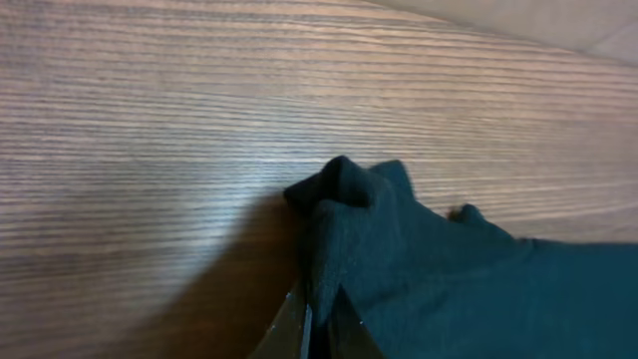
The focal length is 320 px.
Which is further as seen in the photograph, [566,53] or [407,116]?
[566,53]

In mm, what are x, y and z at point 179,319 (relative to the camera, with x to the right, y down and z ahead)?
(-64, 63, 145)

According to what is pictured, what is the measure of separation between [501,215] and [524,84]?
0.410ft

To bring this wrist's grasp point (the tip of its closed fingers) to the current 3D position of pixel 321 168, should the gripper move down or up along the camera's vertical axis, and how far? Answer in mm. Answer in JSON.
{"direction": "up", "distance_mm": 41}

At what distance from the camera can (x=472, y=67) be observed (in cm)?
25.5

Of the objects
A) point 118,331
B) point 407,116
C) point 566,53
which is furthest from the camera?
point 566,53

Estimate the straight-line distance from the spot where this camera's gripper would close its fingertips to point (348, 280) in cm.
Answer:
8.1

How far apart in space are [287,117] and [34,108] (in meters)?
0.118

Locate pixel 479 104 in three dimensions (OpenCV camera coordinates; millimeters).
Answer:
(123, -59, 249)

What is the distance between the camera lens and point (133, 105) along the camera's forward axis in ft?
0.522

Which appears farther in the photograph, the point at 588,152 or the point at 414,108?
the point at 588,152

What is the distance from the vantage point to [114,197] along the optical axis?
0.147m

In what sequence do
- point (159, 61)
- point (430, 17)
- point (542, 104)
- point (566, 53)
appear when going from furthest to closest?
1. point (566, 53)
2. point (542, 104)
3. point (430, 17)
4. point (159, 61)

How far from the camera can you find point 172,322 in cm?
14.4

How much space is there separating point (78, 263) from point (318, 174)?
0.117 m

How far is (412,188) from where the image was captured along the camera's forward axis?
0.204 metres

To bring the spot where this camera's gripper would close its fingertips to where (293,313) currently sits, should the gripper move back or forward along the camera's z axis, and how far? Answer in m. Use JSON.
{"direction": "back", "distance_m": 0.025}

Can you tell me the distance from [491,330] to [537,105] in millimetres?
192

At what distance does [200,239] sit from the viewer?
15.6cm

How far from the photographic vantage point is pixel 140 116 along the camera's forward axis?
0.159 m

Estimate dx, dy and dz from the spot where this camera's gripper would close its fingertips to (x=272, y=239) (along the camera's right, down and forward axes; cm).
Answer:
(-2.4, -0.3, 7.3)

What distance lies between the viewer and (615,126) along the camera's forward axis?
31.2 centimetres

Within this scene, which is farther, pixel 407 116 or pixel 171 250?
pixel 407 116

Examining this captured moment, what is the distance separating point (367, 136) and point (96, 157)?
0.146 meters

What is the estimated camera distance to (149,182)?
15.4 centimetres

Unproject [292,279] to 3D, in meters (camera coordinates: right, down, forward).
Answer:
(-0.014, 0.051, 0.167)

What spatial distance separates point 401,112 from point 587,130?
0.671 feet
